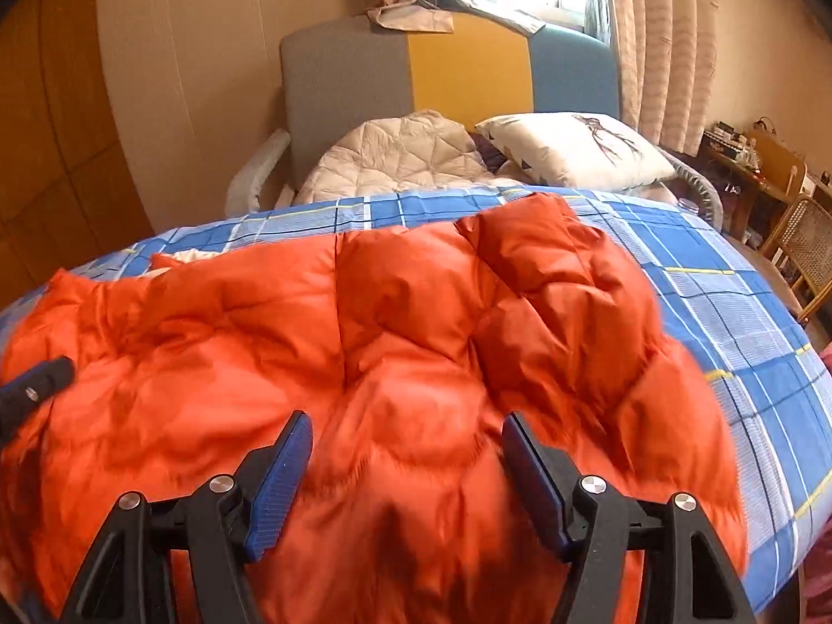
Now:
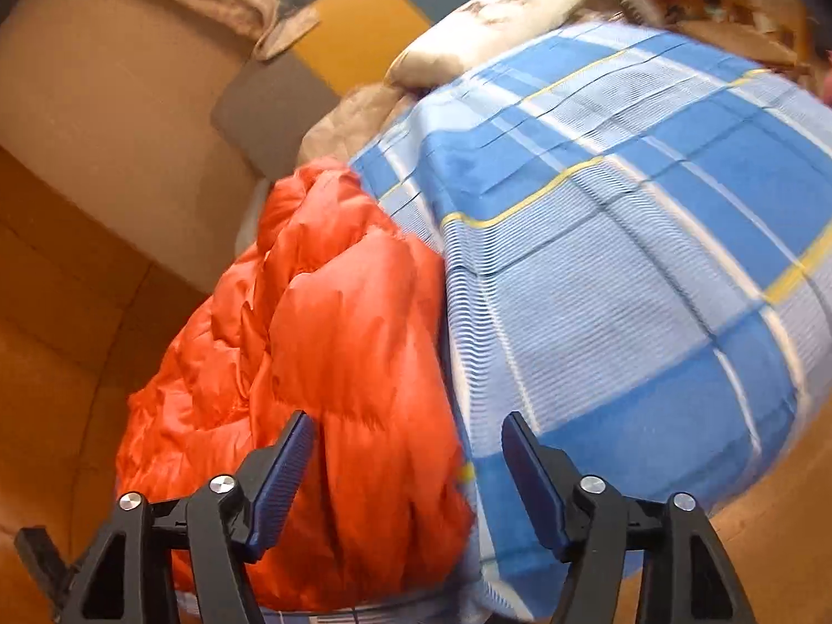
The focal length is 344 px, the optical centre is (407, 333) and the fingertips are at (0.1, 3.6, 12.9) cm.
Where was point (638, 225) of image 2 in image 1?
[757, 448]
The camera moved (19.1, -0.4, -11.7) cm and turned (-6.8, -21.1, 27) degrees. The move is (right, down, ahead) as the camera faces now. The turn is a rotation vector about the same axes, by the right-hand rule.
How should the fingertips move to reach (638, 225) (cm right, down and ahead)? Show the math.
Match in image 1: (757, 448)
Lens distortion: too large to triangulate
Depth ≈ 15.5 cm
Right of the camera ≈ 13.1 cm
Down from the camera ≈ -6.1 cm
Offset = (right, down, depth) - fingertips = (13.1, -6.1, 15.5) - (0.1, 3.6, 12.9) = (13.0, -9.7, 2.6) cm
Is that point where the fingertips would close? no
